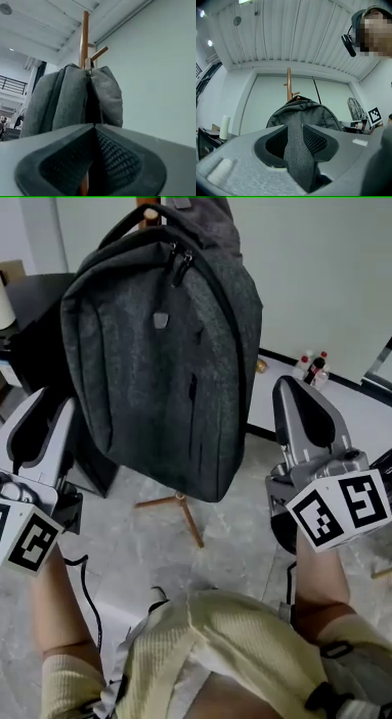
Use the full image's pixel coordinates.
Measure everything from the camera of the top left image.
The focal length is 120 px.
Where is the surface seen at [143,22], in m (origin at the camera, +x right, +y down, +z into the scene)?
(0.532, -0.821, 1.170)

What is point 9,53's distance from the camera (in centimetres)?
507.9

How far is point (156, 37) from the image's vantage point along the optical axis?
1.03 metres

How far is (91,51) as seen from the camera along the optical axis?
5.981ft

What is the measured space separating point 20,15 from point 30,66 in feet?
18.77

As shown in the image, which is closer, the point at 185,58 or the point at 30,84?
the point at 185,58

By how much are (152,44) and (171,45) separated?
0.21 meters

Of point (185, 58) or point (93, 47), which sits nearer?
point (185, 58)

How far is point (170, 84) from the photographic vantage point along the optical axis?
34.65 inches

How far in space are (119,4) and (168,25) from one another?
69.6cm

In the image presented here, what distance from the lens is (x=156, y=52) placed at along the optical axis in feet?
3.33

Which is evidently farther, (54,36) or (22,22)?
(54,36)

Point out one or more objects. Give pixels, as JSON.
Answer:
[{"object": "backpack", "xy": [64, 96]}]

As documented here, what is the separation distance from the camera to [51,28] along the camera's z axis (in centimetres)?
189.8

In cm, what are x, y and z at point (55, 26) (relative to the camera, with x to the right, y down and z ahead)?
(-76.8, -123.4, 186.7)

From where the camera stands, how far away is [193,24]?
2.417 feet

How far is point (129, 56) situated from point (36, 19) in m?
1.70

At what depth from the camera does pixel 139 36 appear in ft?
3.95
